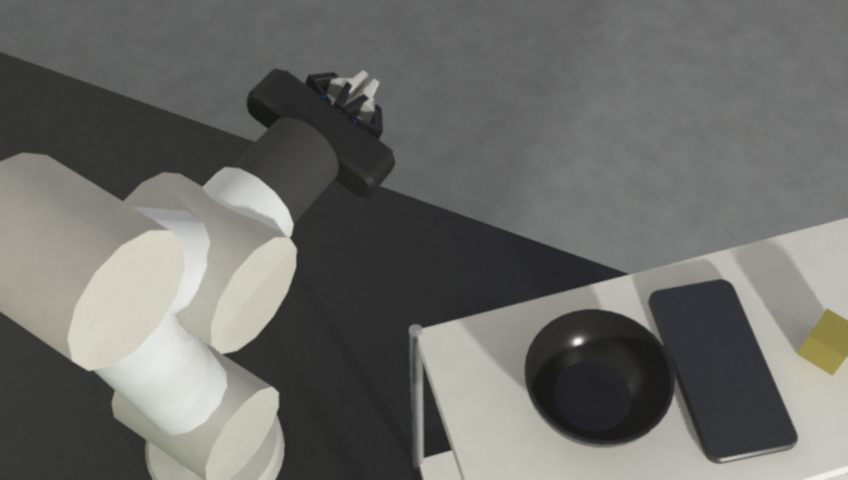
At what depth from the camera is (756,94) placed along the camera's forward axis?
2.55 metres

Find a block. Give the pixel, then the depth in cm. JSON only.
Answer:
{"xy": [827, 343], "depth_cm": 75.7}

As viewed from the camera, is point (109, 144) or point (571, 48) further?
point (571, 48)

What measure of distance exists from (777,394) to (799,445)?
40 millimetres

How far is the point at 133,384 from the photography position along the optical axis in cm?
77.7

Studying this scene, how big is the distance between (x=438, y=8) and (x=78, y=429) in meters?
1.89

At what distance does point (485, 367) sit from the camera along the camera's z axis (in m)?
0.78

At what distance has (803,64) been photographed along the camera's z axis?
2606 millimetres

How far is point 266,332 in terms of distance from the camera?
1.12 m

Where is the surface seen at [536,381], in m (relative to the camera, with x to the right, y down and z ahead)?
(0.083, 0.105, 0.753)

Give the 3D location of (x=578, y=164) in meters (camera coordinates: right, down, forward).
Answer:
(0.370, -0.181, 2.428)

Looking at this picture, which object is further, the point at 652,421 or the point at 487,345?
the point at 487,345

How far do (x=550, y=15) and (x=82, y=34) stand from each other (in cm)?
123.8

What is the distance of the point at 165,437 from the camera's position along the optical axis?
90.4cm

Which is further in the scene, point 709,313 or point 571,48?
point 571,48

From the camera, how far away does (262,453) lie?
1.01m

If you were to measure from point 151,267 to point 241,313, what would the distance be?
13.5cm

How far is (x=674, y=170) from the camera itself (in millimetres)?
2417
